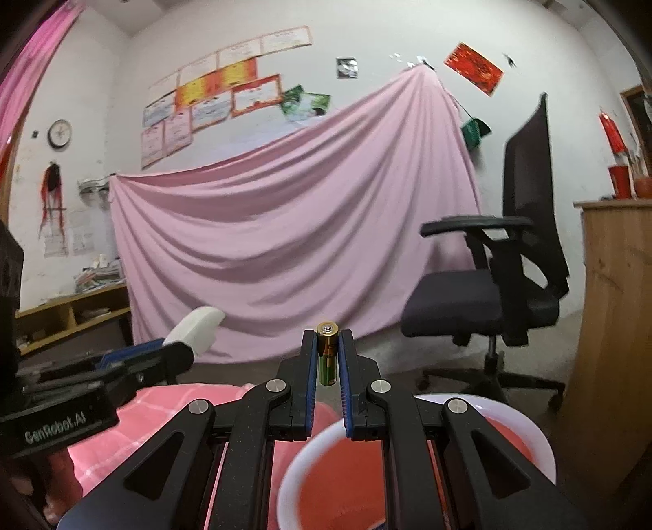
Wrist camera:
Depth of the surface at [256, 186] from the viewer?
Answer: 1006 mm
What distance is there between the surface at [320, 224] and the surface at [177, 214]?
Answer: 705 mm
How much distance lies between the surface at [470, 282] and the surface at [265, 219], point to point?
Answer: 830 mm
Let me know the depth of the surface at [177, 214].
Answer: 1050 mm
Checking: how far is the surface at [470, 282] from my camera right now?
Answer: 651 mm
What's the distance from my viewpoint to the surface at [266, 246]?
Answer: 1020 mm
